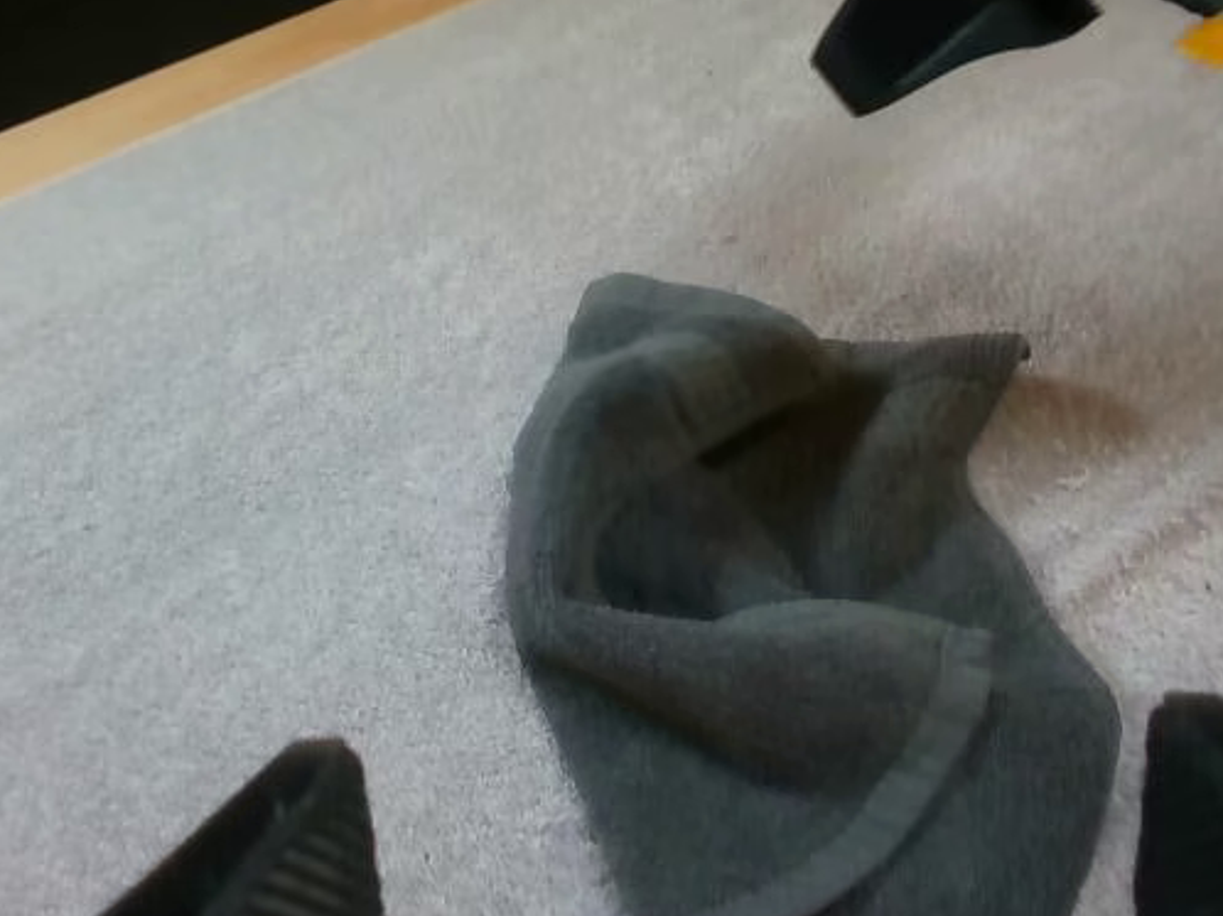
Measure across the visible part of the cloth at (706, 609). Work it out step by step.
Physical span ≈ 13.8 cm
Edge pixels: (512, 609), (1044, 609)
Span in pixels = 1044 − 512 = 532 px
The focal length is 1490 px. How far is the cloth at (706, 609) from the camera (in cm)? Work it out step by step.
Depth = focal length × physical span / span in pixels = 1490 × 13.8 / 532 = 38.7 cm
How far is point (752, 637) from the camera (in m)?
0.364
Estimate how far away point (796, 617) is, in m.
0.371
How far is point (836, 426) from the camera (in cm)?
43.1
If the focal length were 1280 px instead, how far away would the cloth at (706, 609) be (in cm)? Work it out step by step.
Depth = focal length × physical span / span in pixels = 1280 × 13.8 / 532 = 33.2 cm
